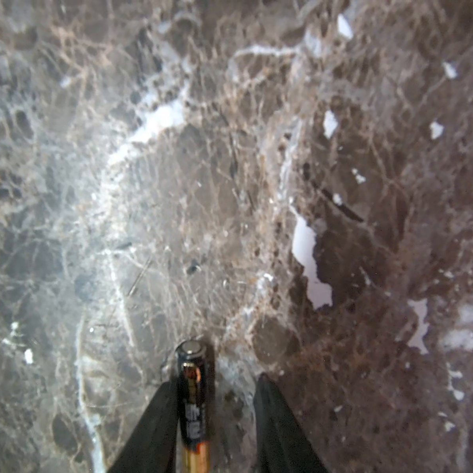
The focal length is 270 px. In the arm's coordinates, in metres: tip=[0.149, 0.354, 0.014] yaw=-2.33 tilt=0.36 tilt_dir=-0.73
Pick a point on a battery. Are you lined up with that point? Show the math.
Battery: pixel (190, 352)
Where the gripper would land: (212, 391)
Offset right in the image ≈ -0.007 m
Offset up in the image ≈ 0.016 m
Image right, in the arm's axes = (cos(yaw), sin(yaw)) = (cos(-2.33), sin(-2.33)) = (-0.688, -0.725)
Image up, in the arm's axes = (-sin(yaw), cos(yaw)) = (0.725, -0.688)
Move = offset right * image right + offset up * image up = -0.007 * (-0.688, -0.725) + 0.016 * (0.725, -0.688) = (0.016, -0.006) m
Target = tip + move = (0.149, 0.354) + (0.016, -0.006) = (0.165, 0.348) m
Distance to move = sqrt(0.016^2 + (-0.006)^2) = 0.017 m
Lined up (within 0.02 m)? 0.017 < 0.02, so yes
